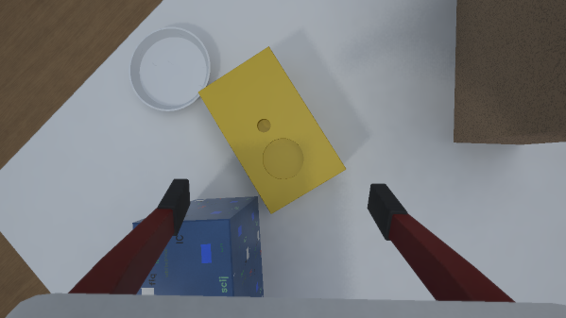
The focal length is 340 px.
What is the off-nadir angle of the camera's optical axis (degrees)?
3

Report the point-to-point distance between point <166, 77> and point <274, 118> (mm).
122

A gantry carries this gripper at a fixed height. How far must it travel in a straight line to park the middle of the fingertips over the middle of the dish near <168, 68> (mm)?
149

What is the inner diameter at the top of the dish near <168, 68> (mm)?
75

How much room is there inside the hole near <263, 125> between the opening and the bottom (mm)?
6

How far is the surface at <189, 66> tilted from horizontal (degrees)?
0

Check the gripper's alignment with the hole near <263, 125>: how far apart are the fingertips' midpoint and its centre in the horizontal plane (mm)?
47

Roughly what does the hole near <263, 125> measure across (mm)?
11

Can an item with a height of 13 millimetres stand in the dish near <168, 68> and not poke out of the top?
no

